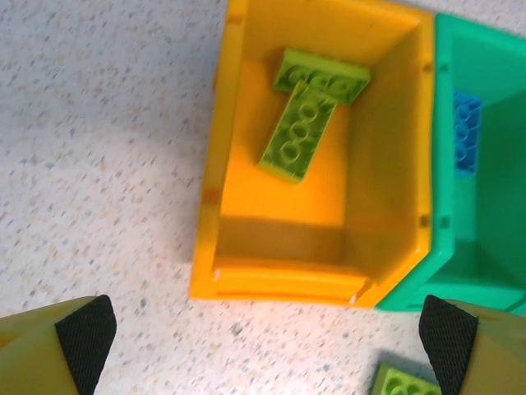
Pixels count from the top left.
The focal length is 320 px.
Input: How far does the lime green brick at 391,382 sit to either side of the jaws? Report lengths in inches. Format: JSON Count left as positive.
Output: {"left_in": -3.6}
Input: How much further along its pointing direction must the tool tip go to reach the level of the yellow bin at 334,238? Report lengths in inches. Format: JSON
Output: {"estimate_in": 5.1}
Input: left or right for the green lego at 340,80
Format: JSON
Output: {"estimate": "right"}
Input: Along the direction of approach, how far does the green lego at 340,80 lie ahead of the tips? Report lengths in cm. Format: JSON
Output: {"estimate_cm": 17.1}
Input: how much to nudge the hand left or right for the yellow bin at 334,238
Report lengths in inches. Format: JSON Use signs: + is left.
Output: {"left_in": -1.9}
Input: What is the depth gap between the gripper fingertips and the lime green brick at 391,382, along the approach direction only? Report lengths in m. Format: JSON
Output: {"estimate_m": 0.079}
